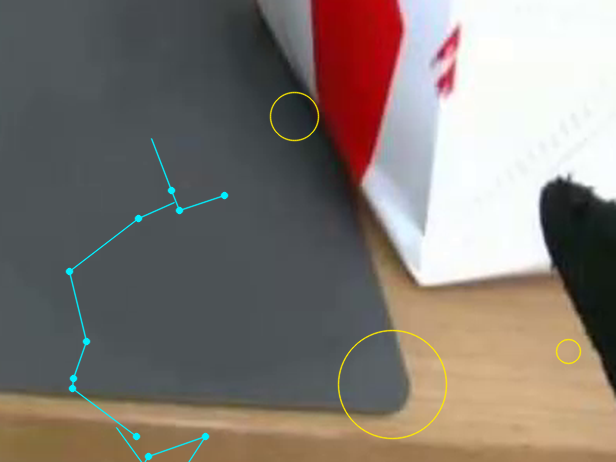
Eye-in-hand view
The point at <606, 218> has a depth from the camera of 118mm.
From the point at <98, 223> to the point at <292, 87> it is 166mm.
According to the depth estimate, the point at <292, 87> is 472mm from the camera.
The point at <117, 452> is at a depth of 273mm.
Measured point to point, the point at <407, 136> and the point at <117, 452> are 152mm apart.
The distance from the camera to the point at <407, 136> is 326mm.
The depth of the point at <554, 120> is 326mm.
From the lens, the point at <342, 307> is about 331mm away.
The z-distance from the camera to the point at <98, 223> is 346mm.
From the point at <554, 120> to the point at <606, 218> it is 217mm.
